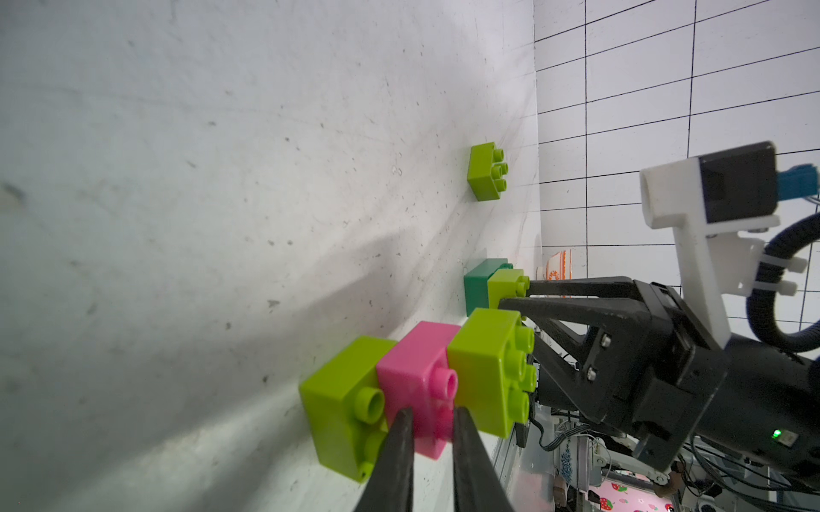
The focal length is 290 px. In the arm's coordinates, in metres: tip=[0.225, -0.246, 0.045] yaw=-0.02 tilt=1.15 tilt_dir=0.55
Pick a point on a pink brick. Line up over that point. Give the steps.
Pink brick: at (413, 368)
Where the gripper would land: (420, 419)
Error right in the picture ≈ -0.005 m
Error up in the picture ≈ 0.017 m
Picture right, in the arm's axes = (cos(yaw), sin(yaw)) = (cos(-0.02), sin(-0.02)) = (1.000, -0.020)
Picture up, in the arm's axes = (-sin(yaw), cos(yaw)) = (0.020, 1.000)
Move = error right * picture right + error up * picture up = -0.005 * (1.000, -0.020) + 0.017 * (0.020, 1.000) = (-0.005, 0.017) m
New position = tip + move = (0.225, -0.246) + (-0.005, 0.017) = (0.220, -0.229) m
Length of the move = sqrt((-0.005)^2 + 0.017^2) = 0.018 m
Already lined up (within 0.02 m)? 0.018 < 0.02, so yes
